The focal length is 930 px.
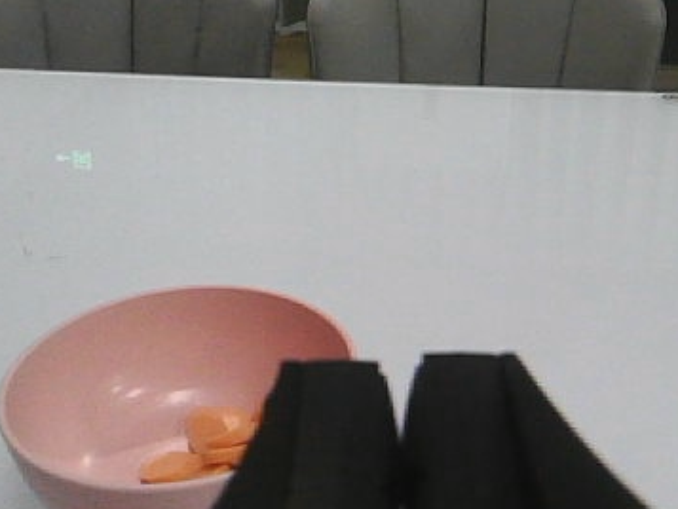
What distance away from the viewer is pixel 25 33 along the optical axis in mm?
1392

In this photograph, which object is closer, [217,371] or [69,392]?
[69,392]

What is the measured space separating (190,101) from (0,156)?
0.621 ft

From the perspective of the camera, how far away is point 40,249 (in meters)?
0.599

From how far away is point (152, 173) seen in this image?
711 millimetres

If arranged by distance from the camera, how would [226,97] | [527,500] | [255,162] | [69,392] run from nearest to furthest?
[527,500]
[69,392]
[255,162]
[226,97]

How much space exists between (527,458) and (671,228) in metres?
0.567

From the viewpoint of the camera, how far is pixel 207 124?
2.648 feet

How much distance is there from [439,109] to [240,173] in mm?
224

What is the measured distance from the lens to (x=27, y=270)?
57.3 centimetres

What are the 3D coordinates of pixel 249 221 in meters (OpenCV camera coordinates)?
(-0.060, -0.023, 0.635)

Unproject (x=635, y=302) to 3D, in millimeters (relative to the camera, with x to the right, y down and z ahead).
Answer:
(170, 28, 534)

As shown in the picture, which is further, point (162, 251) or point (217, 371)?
point (162, 251)

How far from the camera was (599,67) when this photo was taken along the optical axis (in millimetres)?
1233

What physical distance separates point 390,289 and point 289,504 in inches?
18.23

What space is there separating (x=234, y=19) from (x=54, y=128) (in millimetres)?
564

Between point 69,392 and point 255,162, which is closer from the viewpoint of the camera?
point 69,392

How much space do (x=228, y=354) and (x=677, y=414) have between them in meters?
0.211

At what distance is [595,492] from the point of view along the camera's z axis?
0.283 feet

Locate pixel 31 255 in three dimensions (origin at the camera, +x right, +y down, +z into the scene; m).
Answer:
(-0.190, 0.000, 0.591)

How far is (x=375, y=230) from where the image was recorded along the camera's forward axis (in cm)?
61.9

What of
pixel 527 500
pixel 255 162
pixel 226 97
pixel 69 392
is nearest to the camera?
pixel 527 500

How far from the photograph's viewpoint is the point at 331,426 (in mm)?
99
